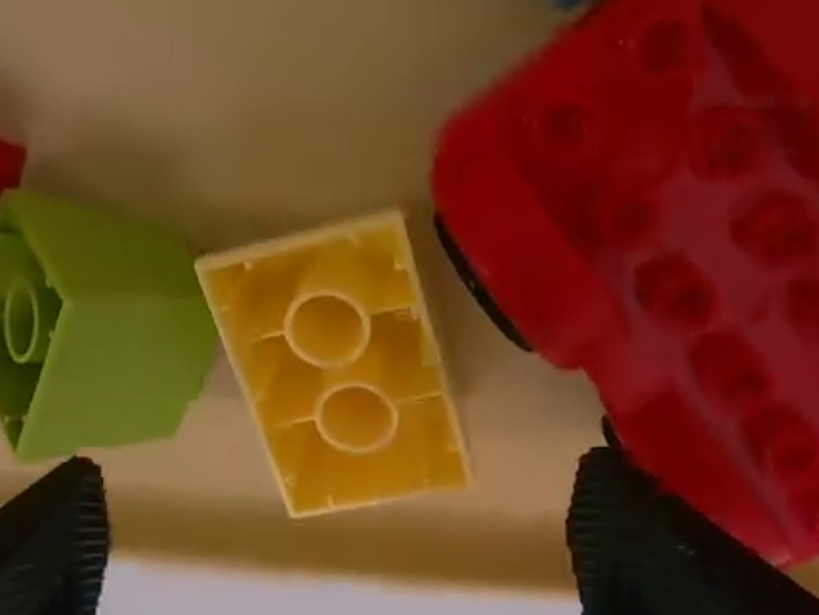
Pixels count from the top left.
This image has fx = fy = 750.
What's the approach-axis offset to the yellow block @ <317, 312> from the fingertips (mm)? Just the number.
31

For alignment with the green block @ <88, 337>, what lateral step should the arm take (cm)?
left by 3.8

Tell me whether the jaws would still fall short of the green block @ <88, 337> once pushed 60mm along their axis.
no

